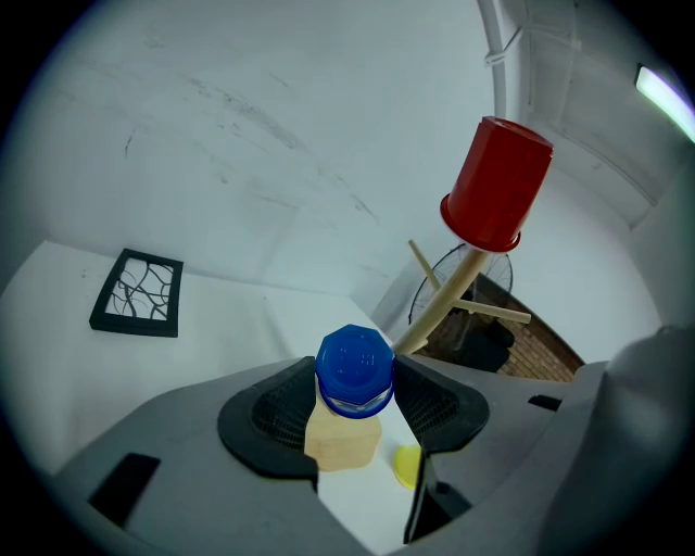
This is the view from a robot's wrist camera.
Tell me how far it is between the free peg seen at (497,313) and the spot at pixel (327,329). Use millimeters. About 329 mm.
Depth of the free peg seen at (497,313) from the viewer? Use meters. About 0.110 m.
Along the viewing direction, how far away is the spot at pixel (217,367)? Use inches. About 6.0 in.
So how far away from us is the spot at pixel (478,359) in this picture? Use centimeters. About 118.2 cm.
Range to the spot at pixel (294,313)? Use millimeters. About 348 mm.
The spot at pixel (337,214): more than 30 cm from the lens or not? Yep.
